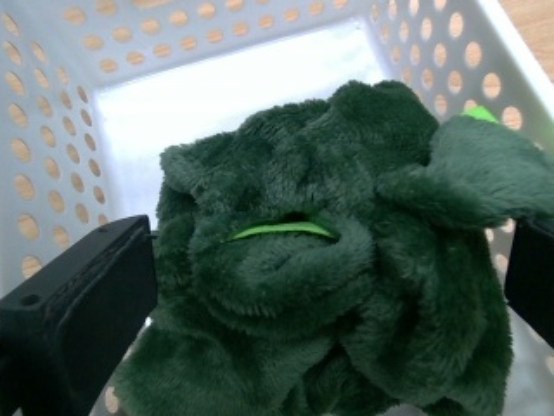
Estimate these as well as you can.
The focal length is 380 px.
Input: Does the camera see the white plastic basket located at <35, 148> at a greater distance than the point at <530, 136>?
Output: yes
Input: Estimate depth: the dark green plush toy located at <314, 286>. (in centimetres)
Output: 8.4 cm
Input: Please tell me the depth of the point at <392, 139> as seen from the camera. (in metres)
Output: 0.104 m
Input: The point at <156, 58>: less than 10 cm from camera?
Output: no
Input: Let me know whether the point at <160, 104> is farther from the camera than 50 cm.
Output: no
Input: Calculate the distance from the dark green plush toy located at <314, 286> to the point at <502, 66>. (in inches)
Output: 3.9 in
